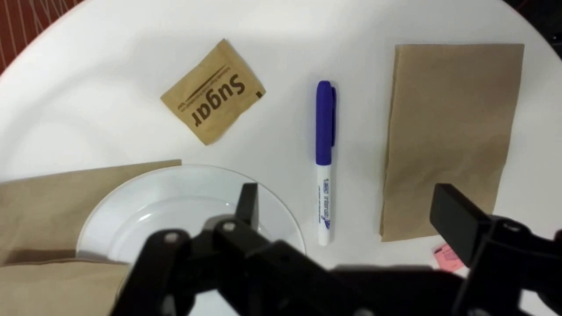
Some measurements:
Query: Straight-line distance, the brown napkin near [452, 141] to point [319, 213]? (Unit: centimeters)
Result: 12.6
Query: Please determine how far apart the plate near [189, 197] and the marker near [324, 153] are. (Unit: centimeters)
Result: 11.3
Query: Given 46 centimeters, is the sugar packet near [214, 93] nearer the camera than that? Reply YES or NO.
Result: YES.
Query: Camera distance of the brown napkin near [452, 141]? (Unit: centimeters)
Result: 26.8
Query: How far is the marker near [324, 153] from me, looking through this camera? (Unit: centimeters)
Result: 25.2
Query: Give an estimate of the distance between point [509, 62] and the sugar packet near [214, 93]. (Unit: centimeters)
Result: 23.1
